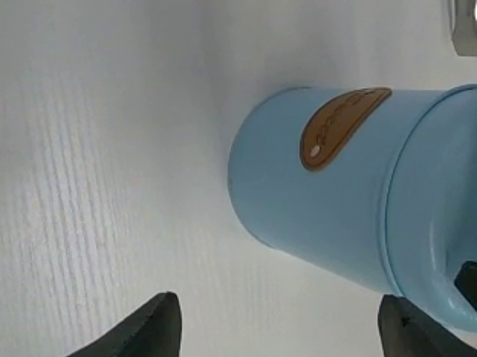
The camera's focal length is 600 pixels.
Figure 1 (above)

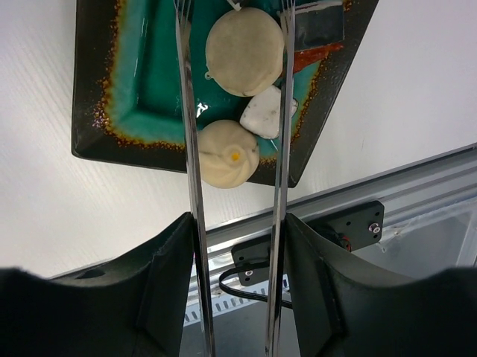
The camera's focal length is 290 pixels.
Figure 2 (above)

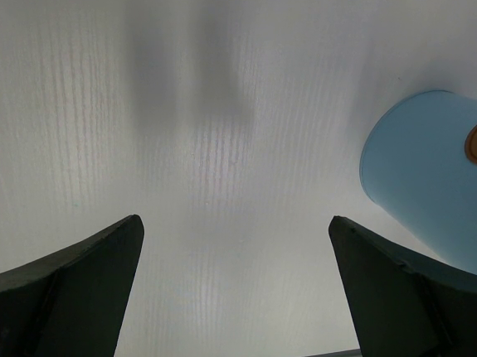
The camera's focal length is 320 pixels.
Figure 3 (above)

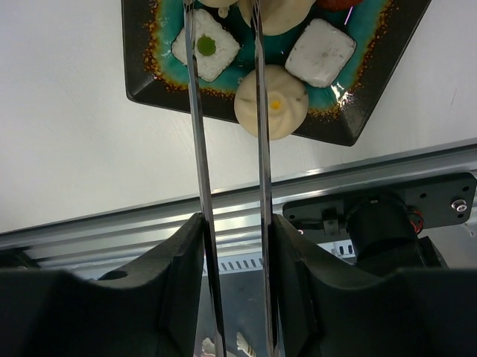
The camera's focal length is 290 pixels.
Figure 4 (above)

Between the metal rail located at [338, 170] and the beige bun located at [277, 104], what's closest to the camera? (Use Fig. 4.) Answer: The beige bun.
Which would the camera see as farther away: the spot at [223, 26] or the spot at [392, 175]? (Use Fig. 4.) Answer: The spot at [392, 175].
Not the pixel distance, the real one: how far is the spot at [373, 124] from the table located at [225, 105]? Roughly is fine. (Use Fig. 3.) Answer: 115 mm.
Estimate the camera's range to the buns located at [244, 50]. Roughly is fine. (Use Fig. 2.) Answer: 200 mm.
